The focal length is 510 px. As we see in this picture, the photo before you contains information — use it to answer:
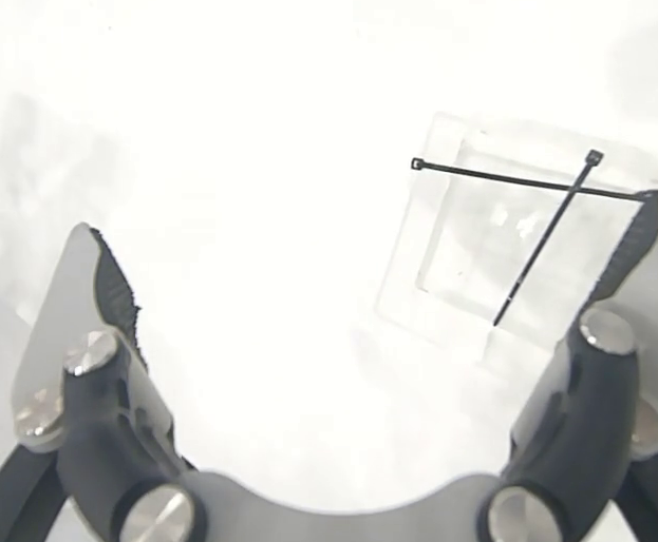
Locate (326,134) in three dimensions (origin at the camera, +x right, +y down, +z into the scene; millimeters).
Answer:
(2, -76, 252)

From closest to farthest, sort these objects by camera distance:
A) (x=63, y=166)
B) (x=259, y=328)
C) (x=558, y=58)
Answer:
(x=558, y=58) < (x=259, y=328) < (x=63, y=166)

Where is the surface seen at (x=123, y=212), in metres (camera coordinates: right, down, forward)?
(-0.148, -0.046, 0.356)

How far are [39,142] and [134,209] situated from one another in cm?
12.7

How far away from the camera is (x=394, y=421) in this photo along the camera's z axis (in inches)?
10.51

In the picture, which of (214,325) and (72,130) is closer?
(214,325)

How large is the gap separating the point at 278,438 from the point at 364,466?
0.06 meters

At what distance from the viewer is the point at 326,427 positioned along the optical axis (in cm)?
29.3

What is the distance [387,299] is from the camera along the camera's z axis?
254 mm

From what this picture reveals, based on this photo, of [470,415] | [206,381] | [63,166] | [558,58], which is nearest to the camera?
[558,58]

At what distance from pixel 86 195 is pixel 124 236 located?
0.05 metres

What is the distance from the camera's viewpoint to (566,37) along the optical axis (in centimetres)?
18.0

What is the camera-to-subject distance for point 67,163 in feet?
1.25

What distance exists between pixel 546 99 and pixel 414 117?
2.40 inches

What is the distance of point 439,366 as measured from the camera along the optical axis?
24.6cm

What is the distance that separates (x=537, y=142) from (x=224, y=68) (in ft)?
0.62

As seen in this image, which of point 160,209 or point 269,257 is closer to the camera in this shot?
point 269,257

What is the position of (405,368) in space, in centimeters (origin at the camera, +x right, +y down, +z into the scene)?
(4.3, 4.9, 25.7)

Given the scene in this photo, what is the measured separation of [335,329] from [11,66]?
363 millimetres

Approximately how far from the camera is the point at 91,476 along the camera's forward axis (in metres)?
0.07

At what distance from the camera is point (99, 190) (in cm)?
36.6

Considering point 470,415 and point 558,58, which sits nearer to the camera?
point 558,58

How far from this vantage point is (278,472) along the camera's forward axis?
32.3 centimetres
